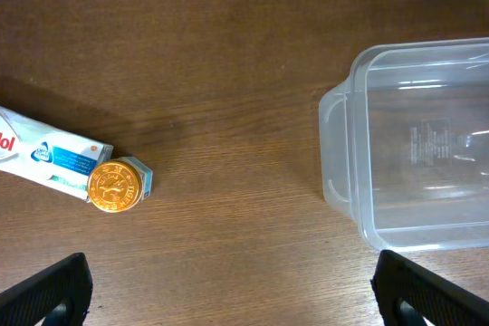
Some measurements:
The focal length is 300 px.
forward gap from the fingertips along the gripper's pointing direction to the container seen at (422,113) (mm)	208
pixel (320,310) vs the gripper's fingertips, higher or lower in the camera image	lower
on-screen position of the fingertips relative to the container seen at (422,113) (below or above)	below
